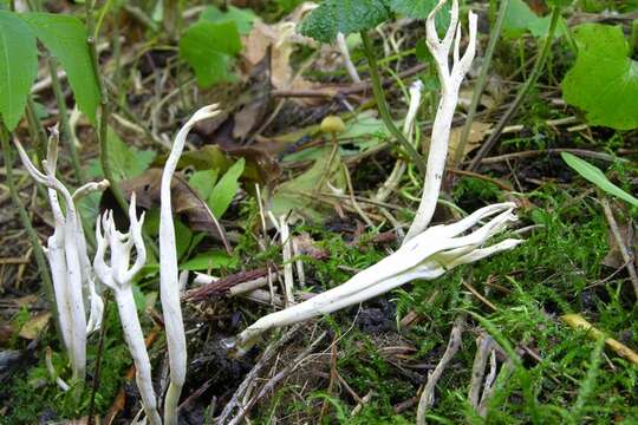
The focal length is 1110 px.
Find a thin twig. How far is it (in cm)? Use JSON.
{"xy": [622, 246], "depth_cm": 27.1}
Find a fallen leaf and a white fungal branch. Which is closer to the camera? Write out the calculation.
Fallen leaf: pixel (178, 201), depth ~ 31.8 cm
White fungal branch: pixel (399, 267), depth ~ 24.2 cm
Compare the depths: 24.2 < 31.8
Closer: white fungal branch
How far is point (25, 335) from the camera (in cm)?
29.5
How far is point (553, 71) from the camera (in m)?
0.350
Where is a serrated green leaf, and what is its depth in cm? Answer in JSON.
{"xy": [69, 54], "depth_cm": 26.4}
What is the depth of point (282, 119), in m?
0.388
